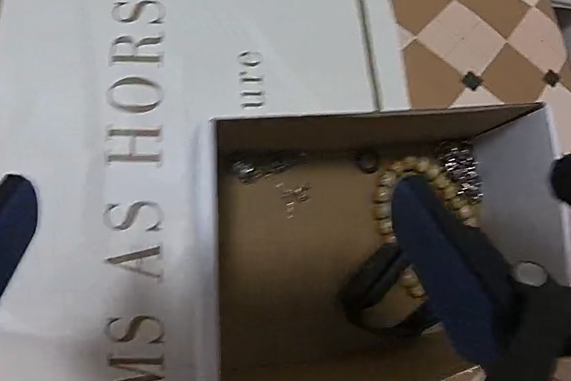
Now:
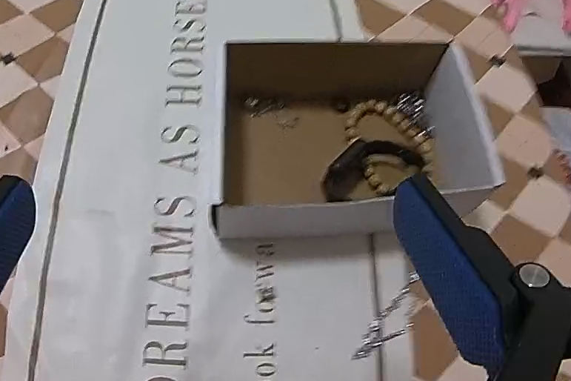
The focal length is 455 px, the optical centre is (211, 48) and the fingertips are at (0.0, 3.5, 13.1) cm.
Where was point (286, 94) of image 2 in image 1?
[292, 151]
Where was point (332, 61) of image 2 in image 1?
[366, 127]
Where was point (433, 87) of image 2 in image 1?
[495, 142]
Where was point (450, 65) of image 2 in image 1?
[533, 131]
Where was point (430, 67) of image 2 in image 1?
[497, 122]
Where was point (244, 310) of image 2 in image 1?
out of view
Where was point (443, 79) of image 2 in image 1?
[517, 142]
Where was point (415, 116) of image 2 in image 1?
[465, 176]
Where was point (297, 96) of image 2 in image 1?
[307, 152]
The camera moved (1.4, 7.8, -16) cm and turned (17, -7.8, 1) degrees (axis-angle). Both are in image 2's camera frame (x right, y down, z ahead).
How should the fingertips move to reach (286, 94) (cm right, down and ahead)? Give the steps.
In image 1: (292, 151)
Lens distortion: small
Corrected for the turn = (292, 151) rotated by (-17, 7.8, -1) degrees = (377, 313)
Parallax in y = 313 - 94 = 219 px
Pixels from centre = 313 - 48 = 265 px
Depth = (focal length × move down - pixels from centre × move ahead) / parallax = (455 × 7.8 - 265 × (-16)) / 219 = (3549 - (-4240)) / 219 = 7789 / 219 = 35.6 cm
Right of the camera = (x - centre x) × depth / focal length = (286 - 211) × 35.6 / 455 = 5.9 cm
Down from the camera = (y - centre y) × depth / focal length = (94 - 48) × 35.6 / 455 = 3.6 cm
From the fingertips = (right, down, depth) - fingertips = (5.9, 3.6, 35.6) - (0.0, 3.5, 13.1) = (5.9, 0.1, 22.5) cm
Between the fingers? no
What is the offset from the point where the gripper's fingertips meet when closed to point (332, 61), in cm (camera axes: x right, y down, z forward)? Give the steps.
In image 1: (366, 127)
Lens distortion: small
Corrected for the turn = (366, 127) rotated by (-17, 7.8, -1) degrees = (464, 285)
Parallax in y = 285 - 61 = 224 px
Pixels from centre = 285 - 48 = 237 px
Depth = (focal length × move down - pixels from centre × move ahead) / parallax = (455 × 7.8 - 237 × (-16)) / 224 = (3549 - (-3792)) / 224 = 7341 / 224 = 32.8 cm
Right of the camera ≈ 8.9 cm
Down from the camera ≈ 0.9 cm
From the fingertips = (right, down, depth) - fingertips = (8.9, 0.9, 32.8) - (0.0, 3.5, 13.1) = (8.9, -2.6, 19.7) cm
Between the fingers? no
